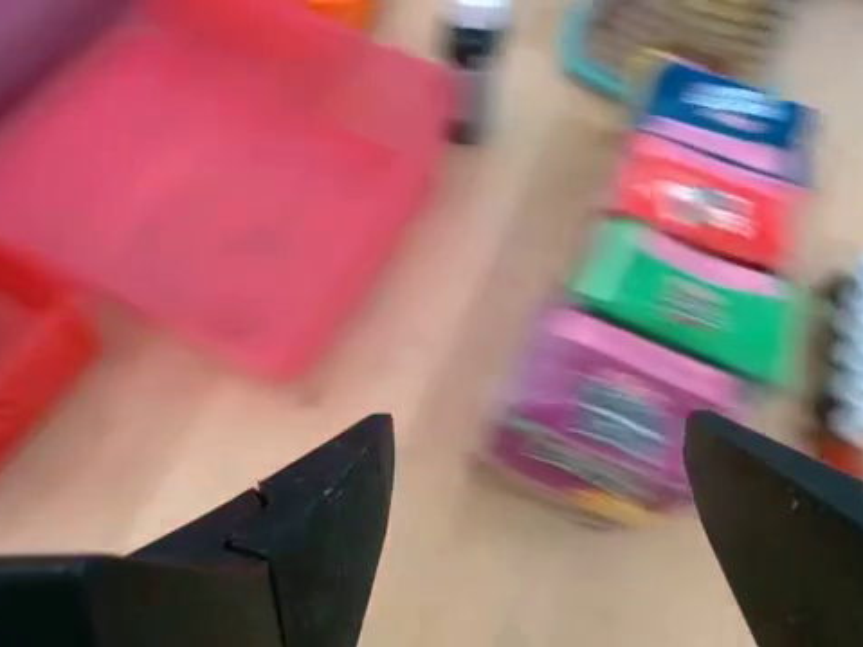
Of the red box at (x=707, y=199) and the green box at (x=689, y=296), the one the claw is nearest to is the green box.
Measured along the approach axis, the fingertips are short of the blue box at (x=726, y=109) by 0.161 meters.
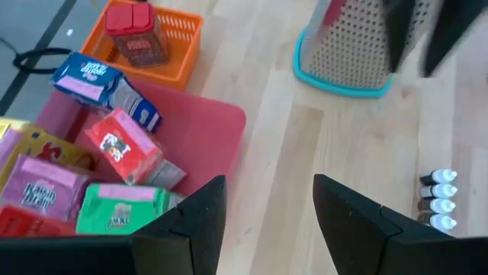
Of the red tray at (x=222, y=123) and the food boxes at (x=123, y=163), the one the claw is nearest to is the food boxes.
